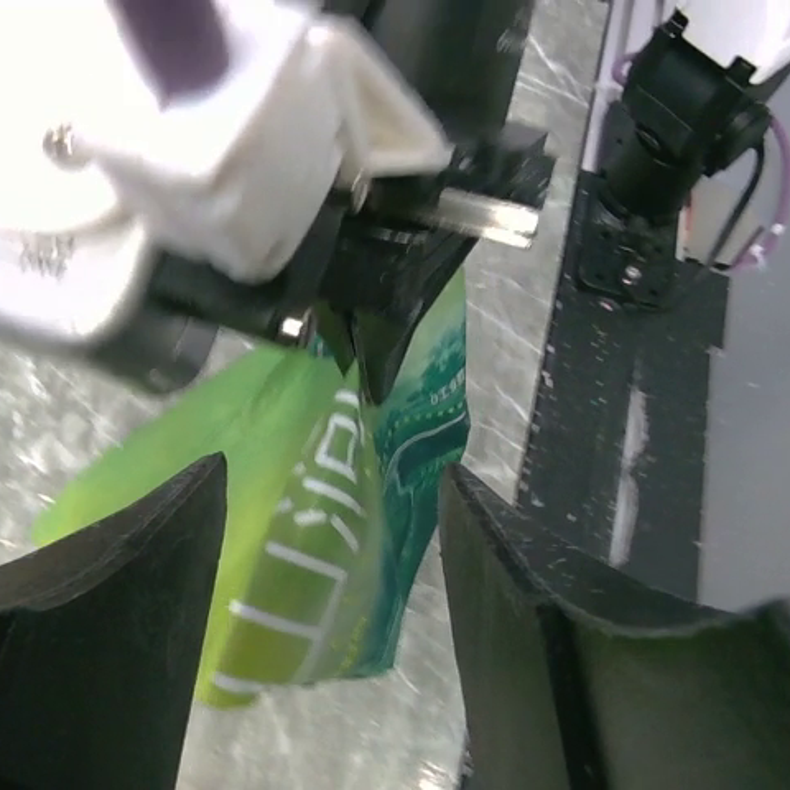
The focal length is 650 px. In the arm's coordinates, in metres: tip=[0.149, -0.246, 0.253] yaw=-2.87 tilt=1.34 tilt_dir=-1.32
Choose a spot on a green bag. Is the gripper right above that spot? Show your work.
Green bag: pixel (333, 473)
Going straight down, the gripper lands at: (329, 525)
Offset right in the picture: about 0.001 m
Offset up in the picture: about 0.015 m
Picture right, in the arm's axes = (cos(yaw), sin(yaw)) = (cos(-2.87), sin(-2.87)) = (-0.963, -0.268)
Picture up, in the arm's axes = (-sin(yaw), cos(yaw)) = (0.268, -0.963)
Move = offset right * picture right + offset up * picture up = 0.001 * (-0.963, -0.268) + 0.015 * (0.268, -0.963) = (0.003, -0.015) m
New position = tip + move = (0.149, -0.246) + (0.003, -0.015) = (0.152, -0.261) m
Length of the move = sqrt(0.003^2 + (-0.015)^2) = 0.015 m
Lined up (within 0.02 m)? 0.015 < 0.02, so yes
